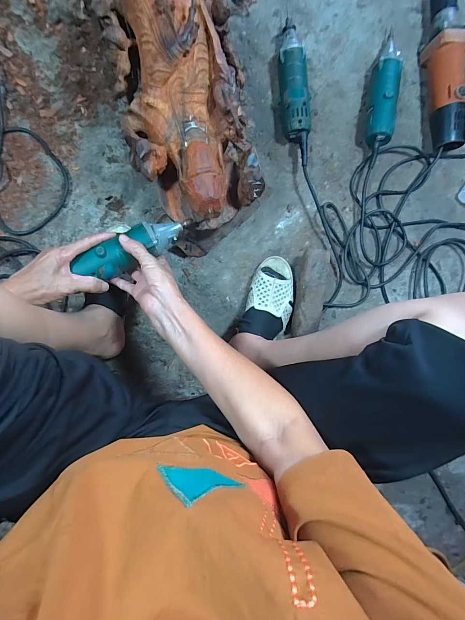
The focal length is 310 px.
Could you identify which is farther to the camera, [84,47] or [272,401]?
[84,47]

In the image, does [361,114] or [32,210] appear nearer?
[32,210]

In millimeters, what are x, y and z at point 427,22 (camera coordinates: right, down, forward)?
(393, -582, 620)

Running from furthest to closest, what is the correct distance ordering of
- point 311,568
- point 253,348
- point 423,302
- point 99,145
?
1. point 99,145
2. point 253,348
3. point 423,302
4. point 311,568

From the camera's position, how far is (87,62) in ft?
1.837

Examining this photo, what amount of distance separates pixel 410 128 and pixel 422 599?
75.7 cm

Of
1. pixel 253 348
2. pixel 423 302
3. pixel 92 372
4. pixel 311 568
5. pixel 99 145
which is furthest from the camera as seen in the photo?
pixel 99 145

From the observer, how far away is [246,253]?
62.5cm

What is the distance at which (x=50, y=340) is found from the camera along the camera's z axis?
1.142ft

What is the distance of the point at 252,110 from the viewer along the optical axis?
597 mm

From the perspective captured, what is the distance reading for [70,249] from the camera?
0.423 metres

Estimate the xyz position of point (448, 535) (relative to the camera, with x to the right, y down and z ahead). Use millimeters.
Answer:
(490, 510, 695)

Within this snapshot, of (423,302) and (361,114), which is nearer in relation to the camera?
(423,302)

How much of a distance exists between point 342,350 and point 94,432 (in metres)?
0.291

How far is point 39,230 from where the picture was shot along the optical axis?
1.857ft

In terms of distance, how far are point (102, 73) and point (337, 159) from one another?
0.473 meters

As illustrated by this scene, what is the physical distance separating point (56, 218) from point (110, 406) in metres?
0.405

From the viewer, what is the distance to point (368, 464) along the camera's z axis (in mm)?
321

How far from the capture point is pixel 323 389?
33.6 cm

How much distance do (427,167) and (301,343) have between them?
1.646 ft

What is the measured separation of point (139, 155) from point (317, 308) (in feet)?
1.274

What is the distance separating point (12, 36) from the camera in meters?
0.548

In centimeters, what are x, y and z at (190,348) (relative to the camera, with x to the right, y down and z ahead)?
(-5.4, 4.9, 39.3)
